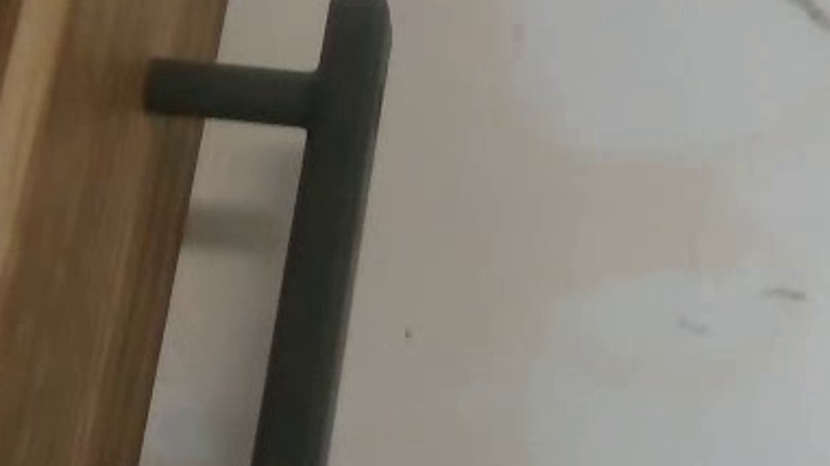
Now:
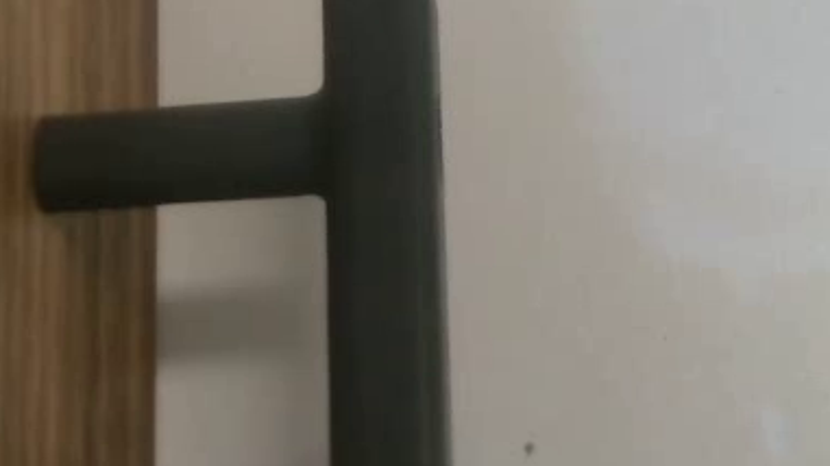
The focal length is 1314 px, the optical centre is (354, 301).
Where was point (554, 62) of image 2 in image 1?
[467, 100]
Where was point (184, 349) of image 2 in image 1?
[199, 236]
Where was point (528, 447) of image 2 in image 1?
[407, 332]
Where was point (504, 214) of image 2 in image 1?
[418, 188]
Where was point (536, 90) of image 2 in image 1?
[453, 115]
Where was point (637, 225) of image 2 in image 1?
[499, 208]
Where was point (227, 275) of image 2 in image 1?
[234, 196]
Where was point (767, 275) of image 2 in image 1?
[572, 252]
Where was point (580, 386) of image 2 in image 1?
[445, 301]
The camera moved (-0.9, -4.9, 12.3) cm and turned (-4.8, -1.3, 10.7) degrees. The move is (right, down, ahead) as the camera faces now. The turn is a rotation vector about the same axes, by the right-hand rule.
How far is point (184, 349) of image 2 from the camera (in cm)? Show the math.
Match in image 1: (199, 236)
Lens distortion: small
With the camera's turn undone = (199, 236) rotated by (4.8, 1.3, -10.7) degrees = (208, 153)
Shift in y = 153 − 349 = -196 px
Pixels from centre = 153 − 301 = -148 px
Depth = (focal length × move down − pixels from centre × move ahead) ÷ shift = (1314 × (-4.9) − (-148) × 12.3) ÷ (-196) = (-6438.6 − (-1820.4)) ÷ (-196) = -4618.2 ÷ (-196) = 23.6 cm
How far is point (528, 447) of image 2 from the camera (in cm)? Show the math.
Match in image 1: (407, 332)
Lens distortion: small
With the camera's turn undone = (407, 332) rotated by (4.8, 1.3, -10.7) degrees = (431, 209)
Shift in y = 209 − 447 = -238 px
Pixels from centre = 209 − 301 = -92 px
Depth = (focal length × move down − pixels from centre × move ahead) ÷ shift = (1314 × (-4.9) − (-92) × 12.3) ÷ (-238) = (-6438.6 − (-1131.6)) ÷ (-238) = -5307 ÷ (-238) = 22.3 cm
